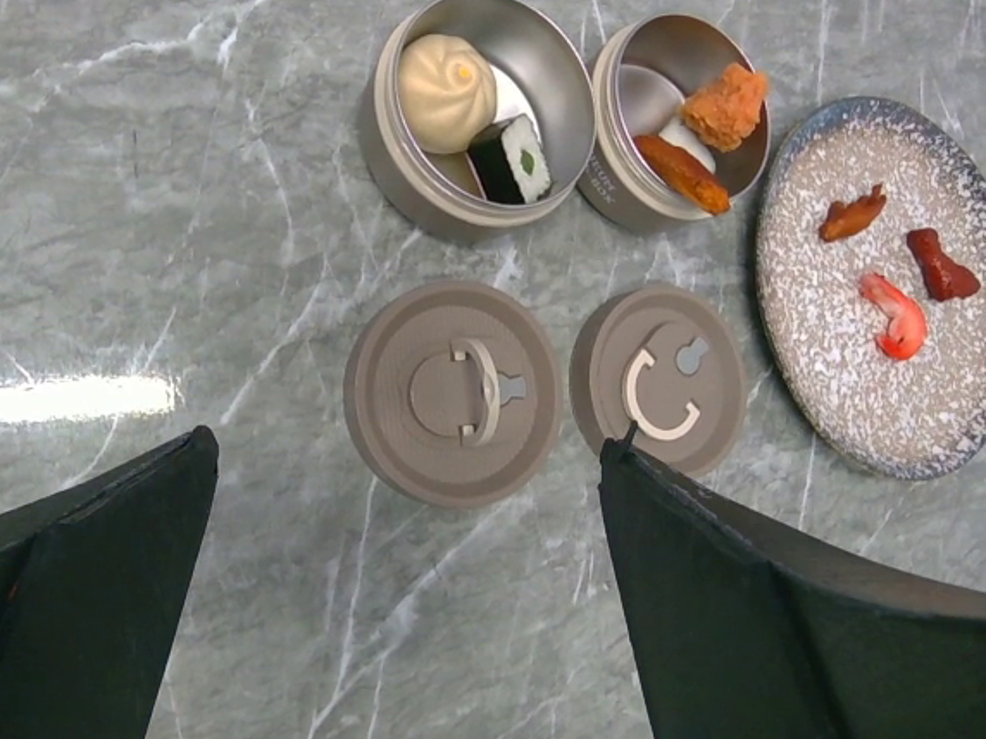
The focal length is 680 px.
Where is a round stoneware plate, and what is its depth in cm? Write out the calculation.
Location: (907, 419)
Edge pixels: (871, 99), (871, 469)
Apparent size = 469 − 99 = 370 px
Physical size ≈ 26.4 cm
Depth = focal length × physical size / apparent size = 680 × 26.4 / 370 = 48.5 cm
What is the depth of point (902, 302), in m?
0.468
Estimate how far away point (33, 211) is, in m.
0.293
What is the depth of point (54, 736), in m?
0.088
